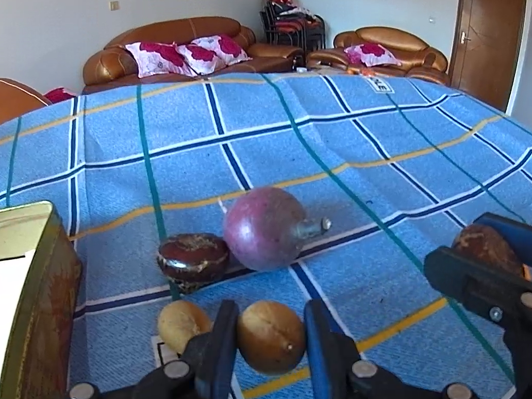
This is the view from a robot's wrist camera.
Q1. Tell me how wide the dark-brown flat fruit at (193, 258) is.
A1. approximately 4.1 cm

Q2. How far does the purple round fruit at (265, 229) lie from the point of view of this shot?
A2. approximately 16.9 cm

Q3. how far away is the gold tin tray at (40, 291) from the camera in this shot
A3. approximately 12.7 cm

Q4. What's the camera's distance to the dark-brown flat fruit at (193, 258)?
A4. approximately 16.5 cm

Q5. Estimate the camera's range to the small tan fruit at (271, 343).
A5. approximately 9.9 cm

